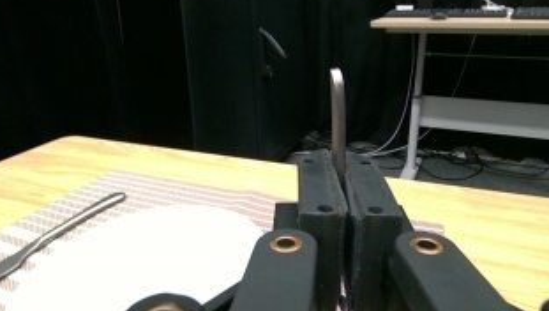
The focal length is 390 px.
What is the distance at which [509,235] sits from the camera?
35.1 centimetres

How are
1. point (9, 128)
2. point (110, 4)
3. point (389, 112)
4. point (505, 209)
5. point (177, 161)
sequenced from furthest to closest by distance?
point (389, 112)
point (110, 4)
point (9, 128)
point (177, 161)
point (505, 209)

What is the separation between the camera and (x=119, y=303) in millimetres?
310

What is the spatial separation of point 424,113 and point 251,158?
31.66 inches

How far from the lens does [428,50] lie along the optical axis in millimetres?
1756

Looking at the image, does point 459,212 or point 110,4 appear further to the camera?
point 110,4

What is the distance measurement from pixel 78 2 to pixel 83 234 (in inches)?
50.37

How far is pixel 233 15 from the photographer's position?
150.0 centimetres

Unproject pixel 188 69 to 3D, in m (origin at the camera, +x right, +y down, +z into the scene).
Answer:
(-0.325, -0.325, 1.486)

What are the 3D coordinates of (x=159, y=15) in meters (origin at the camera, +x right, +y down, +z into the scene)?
(-0.415, -0.512, 1.430)

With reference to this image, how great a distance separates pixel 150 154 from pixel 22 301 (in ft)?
1.050

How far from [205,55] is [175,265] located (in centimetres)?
130.9

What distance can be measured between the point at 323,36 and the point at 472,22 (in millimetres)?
943

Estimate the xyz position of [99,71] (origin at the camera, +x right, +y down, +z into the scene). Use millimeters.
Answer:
(-648, -313, 1476)

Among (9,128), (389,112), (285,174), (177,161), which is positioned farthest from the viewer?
(389,112)

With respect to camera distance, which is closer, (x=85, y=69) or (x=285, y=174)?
(x=285, y=174)

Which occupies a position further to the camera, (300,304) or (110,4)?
(110,4)

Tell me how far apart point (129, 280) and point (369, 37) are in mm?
1825

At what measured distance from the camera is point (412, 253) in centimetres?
6.7

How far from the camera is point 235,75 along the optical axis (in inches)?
62.43

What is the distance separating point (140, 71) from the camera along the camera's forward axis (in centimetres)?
155.7

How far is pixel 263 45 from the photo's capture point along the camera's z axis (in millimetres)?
1568

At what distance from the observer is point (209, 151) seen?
1662 mm
